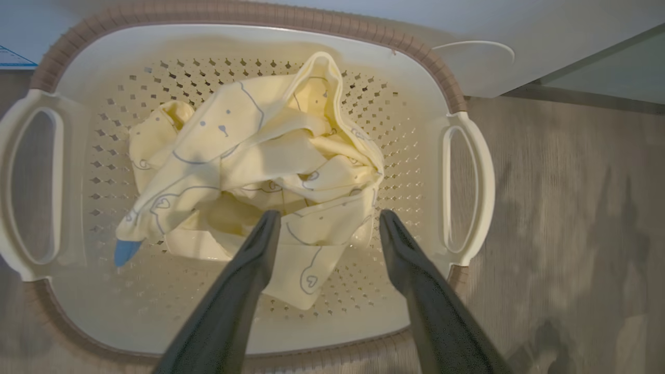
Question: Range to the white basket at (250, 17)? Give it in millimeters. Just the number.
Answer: 171

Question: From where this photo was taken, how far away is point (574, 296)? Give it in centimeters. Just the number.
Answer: 41.2

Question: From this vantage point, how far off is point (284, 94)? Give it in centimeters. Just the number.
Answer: 18.6

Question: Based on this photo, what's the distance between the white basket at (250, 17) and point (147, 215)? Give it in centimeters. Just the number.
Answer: 15.3

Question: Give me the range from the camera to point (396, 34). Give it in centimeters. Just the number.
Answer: 18.7

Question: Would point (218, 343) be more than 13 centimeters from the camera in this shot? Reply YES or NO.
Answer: NO

